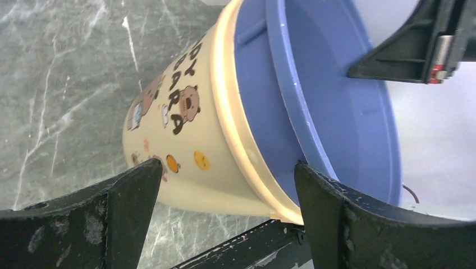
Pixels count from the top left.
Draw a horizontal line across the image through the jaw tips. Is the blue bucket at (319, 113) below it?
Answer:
no
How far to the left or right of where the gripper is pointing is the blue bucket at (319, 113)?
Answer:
11.8 centimeters right
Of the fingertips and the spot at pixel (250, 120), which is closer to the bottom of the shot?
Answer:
the fingertips
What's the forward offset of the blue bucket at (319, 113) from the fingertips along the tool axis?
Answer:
15.5 centimeters
